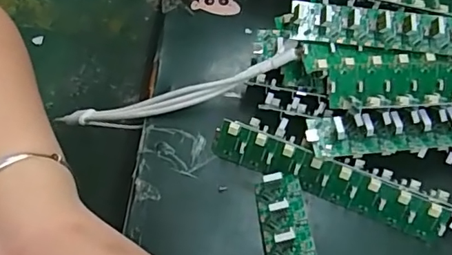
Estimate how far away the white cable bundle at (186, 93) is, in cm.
36.3
